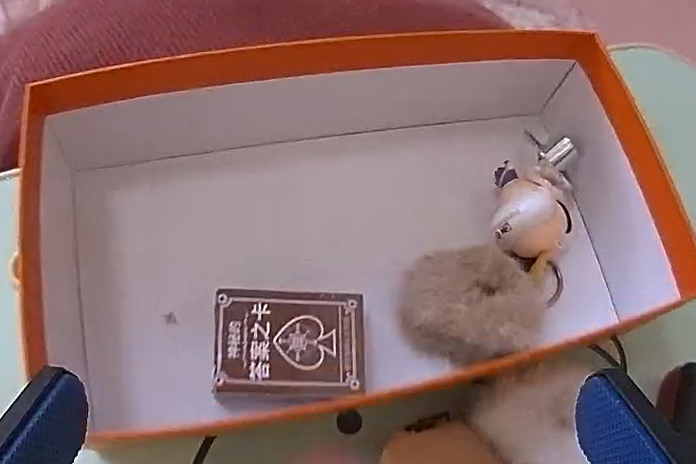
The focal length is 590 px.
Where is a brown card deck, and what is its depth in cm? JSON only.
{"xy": [290, 344], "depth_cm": 21.8}
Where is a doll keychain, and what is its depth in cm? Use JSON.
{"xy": [532, 216], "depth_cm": 23.6}
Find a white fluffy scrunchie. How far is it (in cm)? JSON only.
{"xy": [532, 430], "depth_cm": 18.6}
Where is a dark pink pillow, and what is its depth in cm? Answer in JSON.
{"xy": [191, 27], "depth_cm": 31.0}
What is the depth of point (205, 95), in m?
0.231
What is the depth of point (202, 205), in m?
0.248
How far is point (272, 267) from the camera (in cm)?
23.8
